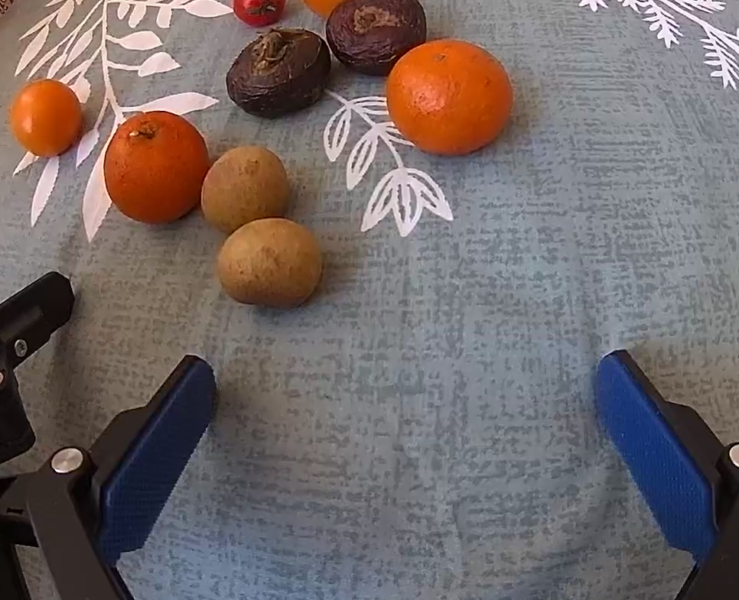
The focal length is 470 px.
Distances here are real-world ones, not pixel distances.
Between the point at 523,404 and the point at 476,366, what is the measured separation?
0.050 ft

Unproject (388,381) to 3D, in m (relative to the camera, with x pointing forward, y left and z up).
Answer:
(0.116, -0.004, -0.020)

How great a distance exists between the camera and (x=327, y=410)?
0.379ft

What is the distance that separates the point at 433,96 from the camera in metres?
0.13

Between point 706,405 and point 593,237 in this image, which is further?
point 593,237

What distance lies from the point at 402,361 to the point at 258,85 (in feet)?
0.36

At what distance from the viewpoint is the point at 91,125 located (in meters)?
0.19

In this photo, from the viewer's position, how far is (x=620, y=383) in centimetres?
9.3

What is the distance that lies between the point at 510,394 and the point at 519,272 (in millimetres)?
35

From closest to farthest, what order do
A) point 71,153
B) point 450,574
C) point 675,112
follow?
point 450,574 → point 675,112 → point 71,153

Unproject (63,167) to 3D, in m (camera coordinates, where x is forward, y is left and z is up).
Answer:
(0.180, 0.145, 0.056)

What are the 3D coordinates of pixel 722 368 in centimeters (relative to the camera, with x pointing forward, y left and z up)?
(10.0, -9.4, -2.3)

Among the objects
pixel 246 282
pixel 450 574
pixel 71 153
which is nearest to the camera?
pixel 450 574

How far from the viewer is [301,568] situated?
99mm

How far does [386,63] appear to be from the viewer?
0.523ft

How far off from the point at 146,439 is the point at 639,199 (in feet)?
0.48

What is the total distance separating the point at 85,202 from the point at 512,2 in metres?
0.21

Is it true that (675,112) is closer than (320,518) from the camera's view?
No

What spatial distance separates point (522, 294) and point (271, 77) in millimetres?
113

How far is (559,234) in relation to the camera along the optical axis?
0.417 feet

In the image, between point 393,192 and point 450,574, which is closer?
point 450,574

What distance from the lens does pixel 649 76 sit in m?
0.15

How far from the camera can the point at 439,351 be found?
0.12 metres
